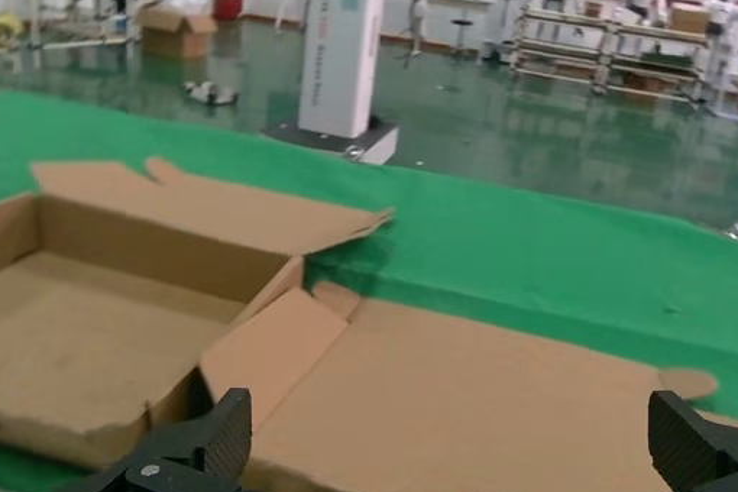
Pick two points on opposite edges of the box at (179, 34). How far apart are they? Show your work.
True span ~ 61.0 cm
Edges: (142, 28), (210, 40)
Span in pixels = sqrt((210 - 142)**2 + (40 - 28)**2) = 69 px
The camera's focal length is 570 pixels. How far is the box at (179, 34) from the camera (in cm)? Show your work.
Depth = focal length * true span / span in pixels = 570 * 61.0 / 69 = 503.9 cm
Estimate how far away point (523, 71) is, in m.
6.364
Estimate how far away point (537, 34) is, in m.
6.271
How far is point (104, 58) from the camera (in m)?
4.731
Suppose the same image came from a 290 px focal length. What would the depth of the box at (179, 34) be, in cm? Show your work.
Depth = focal length * true span / span in pixels = 290 * 61.0 / 69 = 256.4 cm
